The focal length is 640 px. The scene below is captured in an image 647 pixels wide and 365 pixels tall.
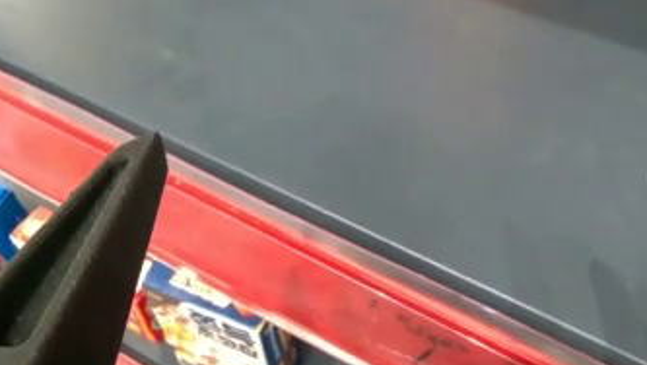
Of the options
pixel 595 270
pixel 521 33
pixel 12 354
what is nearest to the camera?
pixel 12 354

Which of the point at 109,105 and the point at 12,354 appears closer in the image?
the point at 12,354

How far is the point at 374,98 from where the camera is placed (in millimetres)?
254

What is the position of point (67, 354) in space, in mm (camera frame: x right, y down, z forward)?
(-33, 23, 86)

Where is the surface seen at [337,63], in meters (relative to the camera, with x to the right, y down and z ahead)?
(0.006, -0.050, 0.264)

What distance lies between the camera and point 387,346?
0.212 metres

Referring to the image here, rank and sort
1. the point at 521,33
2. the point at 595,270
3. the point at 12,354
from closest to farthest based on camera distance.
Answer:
1. the point at 12,354
2. the point at 595,270
3. the point at 521,33

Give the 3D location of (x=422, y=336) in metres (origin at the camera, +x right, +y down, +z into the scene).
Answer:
(0.032, 0.050, 0.203)

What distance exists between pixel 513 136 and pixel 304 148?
0.267 feet

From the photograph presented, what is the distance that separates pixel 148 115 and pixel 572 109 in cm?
16.7

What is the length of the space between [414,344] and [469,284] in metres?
0.026

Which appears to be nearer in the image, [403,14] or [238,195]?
[238,195]

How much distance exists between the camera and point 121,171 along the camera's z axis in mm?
113

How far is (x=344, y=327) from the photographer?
0.712ft

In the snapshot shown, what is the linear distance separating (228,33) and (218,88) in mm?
32

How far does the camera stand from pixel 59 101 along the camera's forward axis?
0.245 m

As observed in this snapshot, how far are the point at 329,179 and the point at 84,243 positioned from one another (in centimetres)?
13.9

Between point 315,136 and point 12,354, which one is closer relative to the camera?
point 12,354

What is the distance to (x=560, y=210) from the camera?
0.222 m

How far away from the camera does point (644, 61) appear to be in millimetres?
264

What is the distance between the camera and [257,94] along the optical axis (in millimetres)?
254

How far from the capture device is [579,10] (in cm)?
28.3

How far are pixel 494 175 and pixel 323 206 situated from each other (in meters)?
0.065
